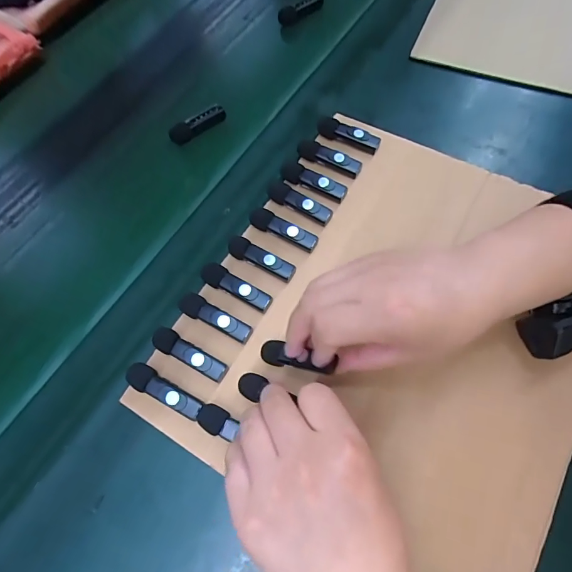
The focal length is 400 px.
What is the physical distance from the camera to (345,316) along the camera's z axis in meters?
0.232

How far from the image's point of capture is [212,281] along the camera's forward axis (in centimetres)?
33.7

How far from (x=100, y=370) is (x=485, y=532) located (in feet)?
0.982

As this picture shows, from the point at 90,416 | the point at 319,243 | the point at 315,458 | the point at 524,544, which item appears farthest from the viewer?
the point at 319,243

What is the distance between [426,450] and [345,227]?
19.2 cm

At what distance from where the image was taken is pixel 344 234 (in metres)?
0.359

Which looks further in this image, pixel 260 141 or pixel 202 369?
pixel 260 141

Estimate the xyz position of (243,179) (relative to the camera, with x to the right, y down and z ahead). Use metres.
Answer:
(-0.044, -0.107, 0.404)

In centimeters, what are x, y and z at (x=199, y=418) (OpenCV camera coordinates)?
(-6.3, 9.7, 28.9)

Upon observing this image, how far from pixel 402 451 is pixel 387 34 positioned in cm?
47.2

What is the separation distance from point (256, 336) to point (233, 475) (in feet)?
0.402

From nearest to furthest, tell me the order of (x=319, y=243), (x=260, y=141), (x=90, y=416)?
(x=90, y=416) < (x=319, y=243) < (x=260, y=141)

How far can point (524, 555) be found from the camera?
0.830 ft

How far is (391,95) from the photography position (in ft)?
1.450

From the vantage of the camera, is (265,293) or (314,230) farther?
(314,230)

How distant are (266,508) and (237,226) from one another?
0.244 meters

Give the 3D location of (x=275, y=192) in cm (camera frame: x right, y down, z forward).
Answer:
(-1.0, -8.8, 37.8)

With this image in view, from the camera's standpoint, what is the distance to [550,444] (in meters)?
0.282

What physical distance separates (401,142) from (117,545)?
41.9 centimetres

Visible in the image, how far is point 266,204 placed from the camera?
380 mm

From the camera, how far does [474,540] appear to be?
0.858ft

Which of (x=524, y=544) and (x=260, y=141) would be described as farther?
(x=260, y=141)

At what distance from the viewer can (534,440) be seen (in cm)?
28.3
